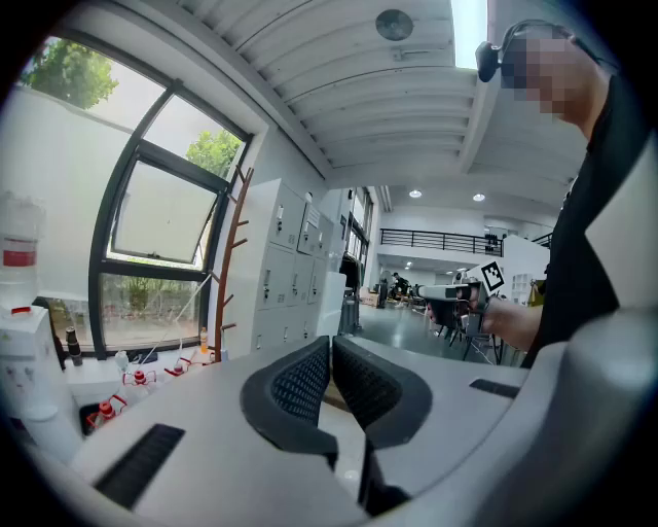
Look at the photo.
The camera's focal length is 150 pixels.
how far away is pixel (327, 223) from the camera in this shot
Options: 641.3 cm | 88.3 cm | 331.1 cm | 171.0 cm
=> 171.0 cm
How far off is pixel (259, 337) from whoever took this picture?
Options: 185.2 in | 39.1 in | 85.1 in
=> 39.1 in
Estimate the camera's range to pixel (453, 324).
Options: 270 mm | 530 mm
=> 270 mm
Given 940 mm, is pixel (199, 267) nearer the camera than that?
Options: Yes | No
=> No
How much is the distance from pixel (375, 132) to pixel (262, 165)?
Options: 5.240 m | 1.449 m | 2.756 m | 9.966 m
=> 1.449 m
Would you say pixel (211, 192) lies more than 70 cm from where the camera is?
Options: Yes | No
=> Yes
